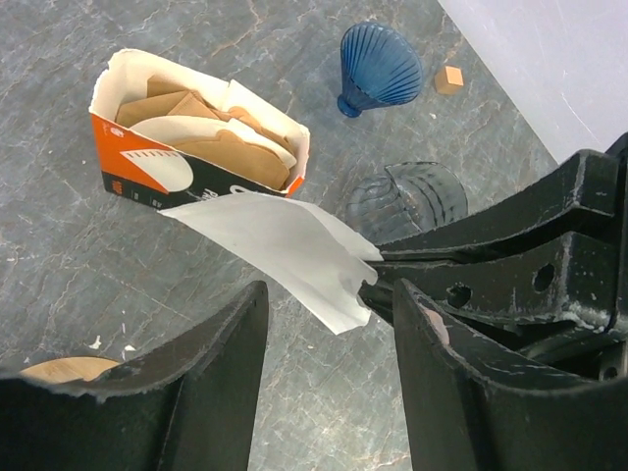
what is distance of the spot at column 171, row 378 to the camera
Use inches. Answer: 2.7
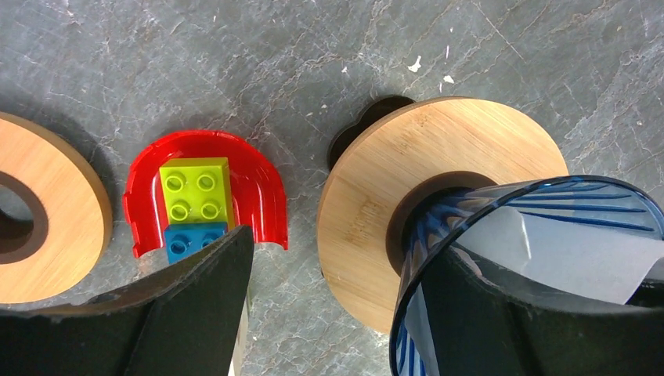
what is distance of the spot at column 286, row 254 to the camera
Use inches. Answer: 9.9
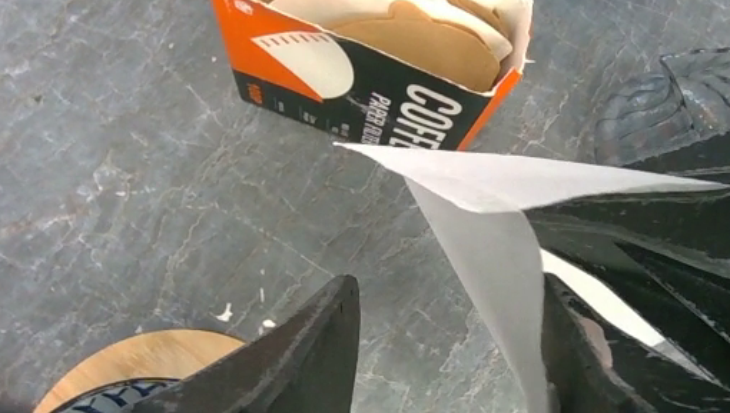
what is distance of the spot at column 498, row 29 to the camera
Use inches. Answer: 11.4
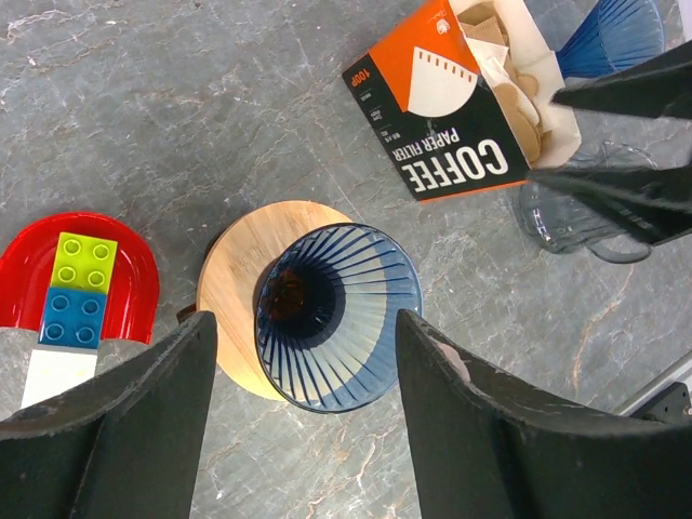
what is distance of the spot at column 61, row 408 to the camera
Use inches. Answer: 2.8
